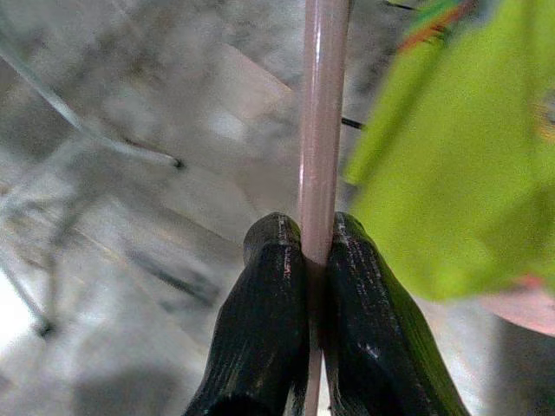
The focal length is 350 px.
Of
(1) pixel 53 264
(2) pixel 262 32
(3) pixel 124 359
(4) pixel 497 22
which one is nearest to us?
(4) pixel 497 22

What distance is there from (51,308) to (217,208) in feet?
1.36

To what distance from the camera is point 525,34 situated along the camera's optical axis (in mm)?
320

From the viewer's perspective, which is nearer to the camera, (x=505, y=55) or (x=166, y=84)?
(x=505, y=55)

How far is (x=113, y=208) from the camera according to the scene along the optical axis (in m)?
0.86

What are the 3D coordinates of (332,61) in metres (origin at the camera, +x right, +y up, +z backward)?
(0.011, 0.028, -0.069)

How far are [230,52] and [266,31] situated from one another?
154 mm

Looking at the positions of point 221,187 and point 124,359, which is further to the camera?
point 221,187

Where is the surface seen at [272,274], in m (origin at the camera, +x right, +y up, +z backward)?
(-0.001, -0.013, -0.065)

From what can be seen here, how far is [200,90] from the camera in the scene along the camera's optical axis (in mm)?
1038

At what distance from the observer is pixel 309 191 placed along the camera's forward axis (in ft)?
0.24

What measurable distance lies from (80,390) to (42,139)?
66.4 centimetres

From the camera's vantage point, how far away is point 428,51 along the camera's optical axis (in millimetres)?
436

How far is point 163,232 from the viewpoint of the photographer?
2.727 ft

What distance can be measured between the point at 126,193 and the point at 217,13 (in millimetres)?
750

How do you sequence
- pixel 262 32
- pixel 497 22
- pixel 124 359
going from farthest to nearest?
pixel 262 32 → pixel 124 359 → pixel 497 22

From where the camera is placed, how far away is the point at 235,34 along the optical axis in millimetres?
1165

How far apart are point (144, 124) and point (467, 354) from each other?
0.96m

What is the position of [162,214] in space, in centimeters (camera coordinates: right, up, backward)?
(-27.7, -2.2, -85.2)

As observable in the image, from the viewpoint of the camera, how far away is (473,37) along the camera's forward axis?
1.180 feet

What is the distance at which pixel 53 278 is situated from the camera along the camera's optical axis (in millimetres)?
785

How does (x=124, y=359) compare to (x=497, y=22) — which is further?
(x=124, y=359)

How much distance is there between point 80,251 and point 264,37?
0.85 m
